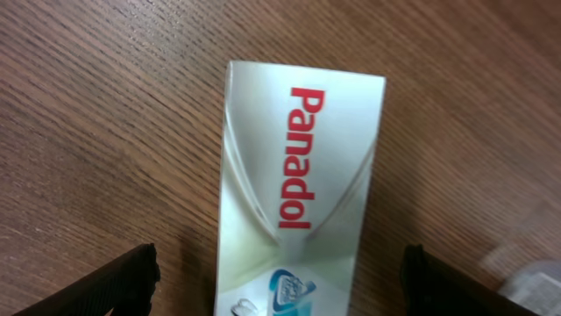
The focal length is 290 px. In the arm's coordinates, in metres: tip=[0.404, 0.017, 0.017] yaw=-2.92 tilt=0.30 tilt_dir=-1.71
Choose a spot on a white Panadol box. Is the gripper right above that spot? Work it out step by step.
White Panadol box: at (302, 111)
Where the gripper would land: (277, 253)
Error right in the image ≈ 0.008 m
Error up in the image ≈ 0.048 m
Image right, in the arm's axes = (cos(yaw), sin(yaw)) = (cos(-2.92), sin(-2.92)) = (-0.976, -0.220)
Image up, in the arm's axes = (-sin(yaw), cos(yaw)) = (0.220, -0.976)
Move = error right × image right + error up × image up = 0.008 × (-0.976, -0.220) + 0.048 × (0.220, -0.976) = (0.003, -0.049) m
New position = tip + move = (0.404, 0.017) + (0.003, -0.049) = (0.407, -0.032) m
Length of the move = √(0.003² + (-0.049)²) = 0.049 m
Lined up (within 0.02 m)? 0.049 ≥ 0.02, so no
